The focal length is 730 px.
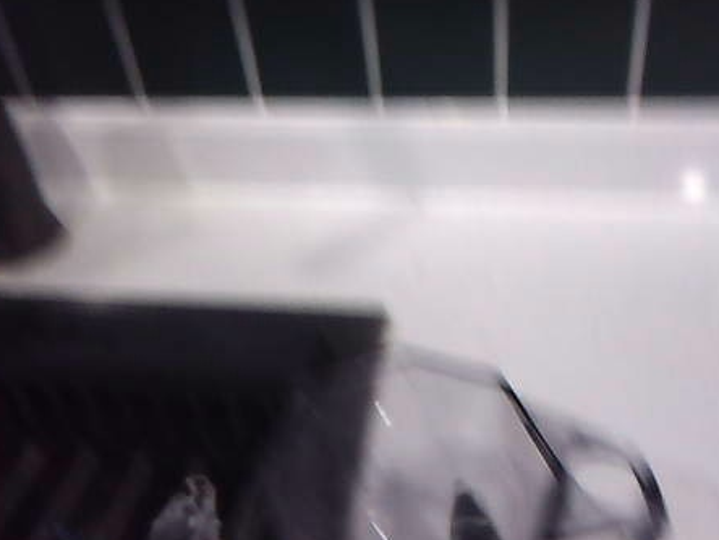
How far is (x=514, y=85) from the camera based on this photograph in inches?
16.75

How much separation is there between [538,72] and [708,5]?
0.095 m

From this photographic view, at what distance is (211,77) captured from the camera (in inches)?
18.12

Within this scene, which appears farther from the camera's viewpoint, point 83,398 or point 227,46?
point 227,46

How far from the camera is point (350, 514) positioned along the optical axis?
0.983ft

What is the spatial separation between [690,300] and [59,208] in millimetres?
394

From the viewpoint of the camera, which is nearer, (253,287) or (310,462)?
(310,462)

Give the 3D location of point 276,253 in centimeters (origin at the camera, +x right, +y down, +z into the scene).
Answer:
(-4.9, -1.0, 43.9)

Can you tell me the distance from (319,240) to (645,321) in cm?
19.1

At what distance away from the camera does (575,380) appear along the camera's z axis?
343mm

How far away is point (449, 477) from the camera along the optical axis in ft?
1.015

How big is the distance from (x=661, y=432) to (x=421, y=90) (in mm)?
235

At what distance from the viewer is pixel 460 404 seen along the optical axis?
1.111 ft

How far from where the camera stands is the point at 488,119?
0.434 metres

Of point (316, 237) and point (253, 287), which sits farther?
point (316, 237)

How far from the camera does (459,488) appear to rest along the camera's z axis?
0.305 m

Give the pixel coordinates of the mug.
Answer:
(426, 469)

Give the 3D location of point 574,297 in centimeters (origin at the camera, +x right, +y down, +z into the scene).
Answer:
(11.4, 1.5, 38.6)
